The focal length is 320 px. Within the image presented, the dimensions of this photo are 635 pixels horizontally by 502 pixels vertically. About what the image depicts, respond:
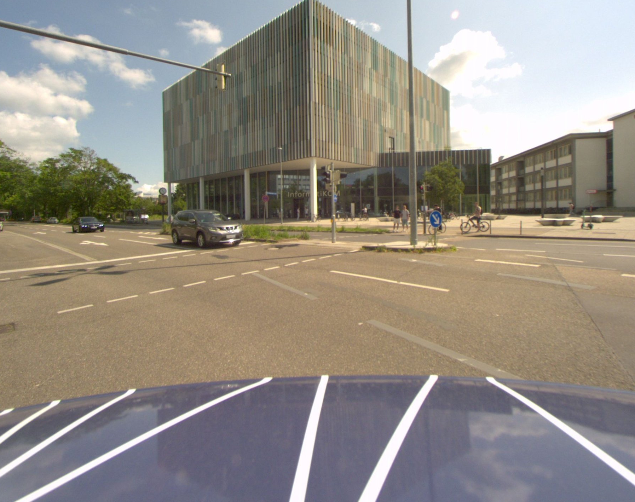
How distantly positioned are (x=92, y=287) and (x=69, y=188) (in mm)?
77322

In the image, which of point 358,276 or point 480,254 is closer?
point 358,276

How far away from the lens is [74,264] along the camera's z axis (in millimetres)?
11679

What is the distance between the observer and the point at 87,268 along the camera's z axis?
1077 cm

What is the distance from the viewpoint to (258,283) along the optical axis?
7.71 m

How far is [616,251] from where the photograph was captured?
11.4 m

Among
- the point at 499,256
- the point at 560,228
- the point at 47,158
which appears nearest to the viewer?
the point at 499,256

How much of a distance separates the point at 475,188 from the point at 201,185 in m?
47.1

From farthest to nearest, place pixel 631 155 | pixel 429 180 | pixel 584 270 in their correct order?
pixel 631 155 → pixel 429 180 → pixel 584 270

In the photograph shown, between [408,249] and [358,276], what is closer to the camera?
[358,276]

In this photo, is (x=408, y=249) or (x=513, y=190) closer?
(x=408, y=249)

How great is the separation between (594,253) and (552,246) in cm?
263

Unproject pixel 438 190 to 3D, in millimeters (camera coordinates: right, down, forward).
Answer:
(11068, -5515, 28722)

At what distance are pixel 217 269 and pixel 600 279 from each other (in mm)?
9467

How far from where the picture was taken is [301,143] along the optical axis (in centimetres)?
4031

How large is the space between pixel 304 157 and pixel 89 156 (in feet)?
174

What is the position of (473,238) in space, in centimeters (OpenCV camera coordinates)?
(883, -72, 1795)

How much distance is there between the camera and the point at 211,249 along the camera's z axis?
47.0ft

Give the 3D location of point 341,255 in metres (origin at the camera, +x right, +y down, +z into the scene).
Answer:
(0.84, 0.11, 11.34)

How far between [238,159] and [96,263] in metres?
41.3

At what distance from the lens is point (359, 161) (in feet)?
149

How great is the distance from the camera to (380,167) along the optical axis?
161 feet

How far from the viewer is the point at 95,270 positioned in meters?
10.5
